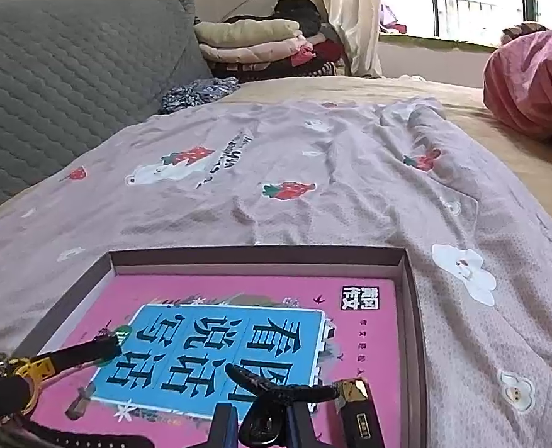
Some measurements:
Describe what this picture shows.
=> A shallow box with a pink and blue surface printed with Chinese characters sits on a patterned bed, with dark objects near the front and folded bedding in the background.
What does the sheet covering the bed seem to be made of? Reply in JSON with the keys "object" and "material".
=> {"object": "bed sheet", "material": "fabric"}
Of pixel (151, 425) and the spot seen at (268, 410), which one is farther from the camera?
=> pixel (151, 425)
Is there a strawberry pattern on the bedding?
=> Yes, there is.
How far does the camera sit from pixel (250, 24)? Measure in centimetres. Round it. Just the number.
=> 180
